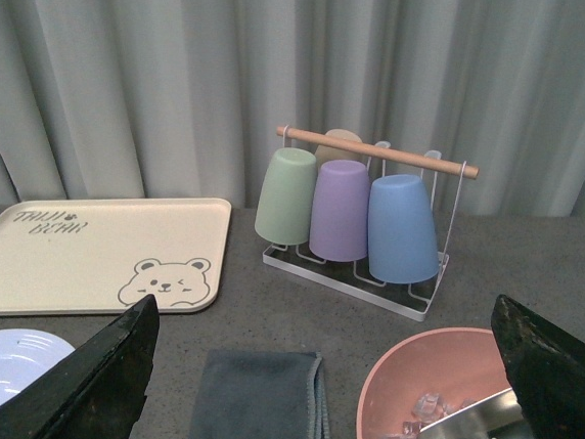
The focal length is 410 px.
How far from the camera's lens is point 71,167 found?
68.9cm

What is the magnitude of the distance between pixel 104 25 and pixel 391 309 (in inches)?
21.51

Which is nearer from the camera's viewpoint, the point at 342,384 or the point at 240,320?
the point at 342,384

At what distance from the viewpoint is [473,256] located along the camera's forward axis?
0.595 meters

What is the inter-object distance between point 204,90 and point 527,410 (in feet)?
1.959

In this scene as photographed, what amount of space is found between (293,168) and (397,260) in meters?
0.157

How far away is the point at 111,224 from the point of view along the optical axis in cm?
64.9

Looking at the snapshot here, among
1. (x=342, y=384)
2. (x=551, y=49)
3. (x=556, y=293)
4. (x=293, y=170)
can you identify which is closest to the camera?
(x=342, y=384)

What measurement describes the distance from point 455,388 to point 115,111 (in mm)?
586

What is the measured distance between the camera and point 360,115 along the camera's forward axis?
0.640m

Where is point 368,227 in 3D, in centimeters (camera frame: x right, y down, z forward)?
(8.7, 0.9, 46.6)

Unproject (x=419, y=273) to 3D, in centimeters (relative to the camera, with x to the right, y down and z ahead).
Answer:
(13.6, 5.8, 43.9)

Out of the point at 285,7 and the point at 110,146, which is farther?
the point at 110,146

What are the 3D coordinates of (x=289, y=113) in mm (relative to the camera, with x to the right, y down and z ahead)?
(-4, -167, 636)

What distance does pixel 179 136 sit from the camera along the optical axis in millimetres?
645

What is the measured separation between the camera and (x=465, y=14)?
0.574 meters

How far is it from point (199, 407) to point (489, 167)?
57.5 cm

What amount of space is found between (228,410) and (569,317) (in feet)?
1.360

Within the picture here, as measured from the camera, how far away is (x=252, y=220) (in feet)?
2.193

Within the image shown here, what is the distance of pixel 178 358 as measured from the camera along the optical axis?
431mm

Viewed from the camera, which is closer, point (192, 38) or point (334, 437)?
point (334, 437)

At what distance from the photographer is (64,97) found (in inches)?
23.37

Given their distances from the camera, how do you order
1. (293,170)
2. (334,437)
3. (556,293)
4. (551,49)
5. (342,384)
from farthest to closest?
(551,49) → (556,293) → (293,170) → (342,384) → (334,437)
